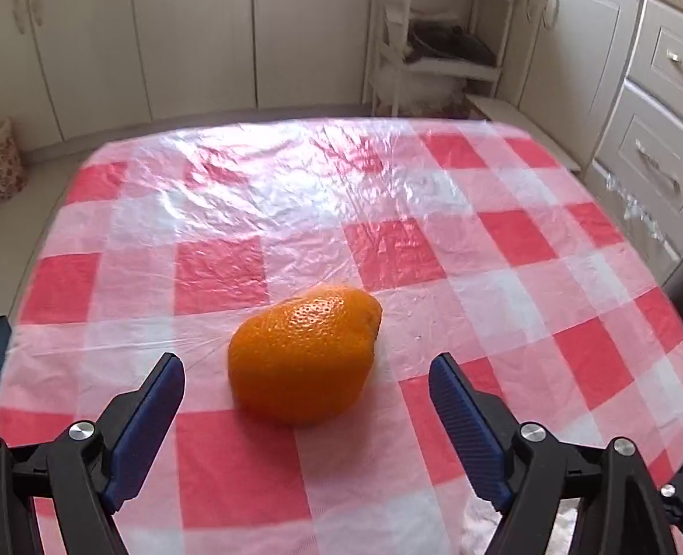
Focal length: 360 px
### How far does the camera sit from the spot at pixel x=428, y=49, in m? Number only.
0.863

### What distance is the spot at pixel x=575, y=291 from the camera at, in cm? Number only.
22.0

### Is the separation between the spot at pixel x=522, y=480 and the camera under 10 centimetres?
Yes.

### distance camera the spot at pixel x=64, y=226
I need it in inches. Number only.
8.1

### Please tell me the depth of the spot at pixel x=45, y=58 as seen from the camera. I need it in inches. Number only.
26.9

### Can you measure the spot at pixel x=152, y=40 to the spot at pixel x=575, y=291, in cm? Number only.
118.1

